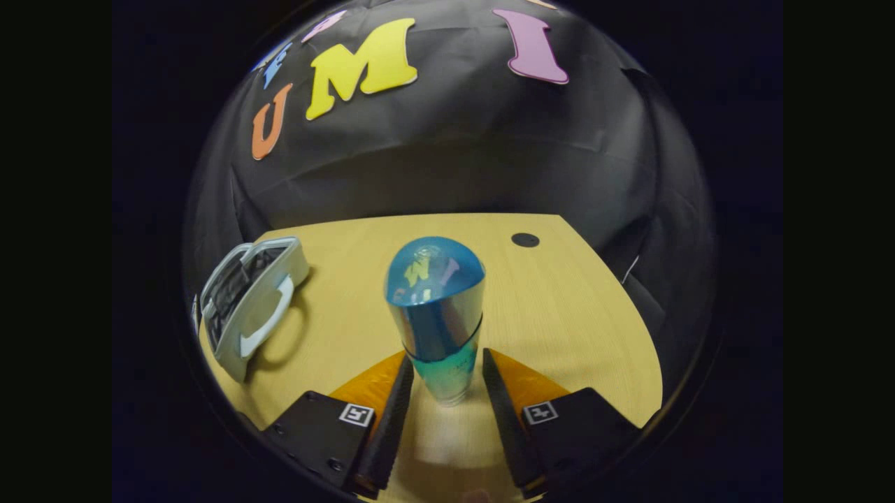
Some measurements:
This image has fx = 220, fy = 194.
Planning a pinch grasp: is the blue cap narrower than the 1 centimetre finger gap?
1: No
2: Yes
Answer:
1: No
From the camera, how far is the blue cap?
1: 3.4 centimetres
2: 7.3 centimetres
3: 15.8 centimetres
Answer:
2: 7.3 centimetres
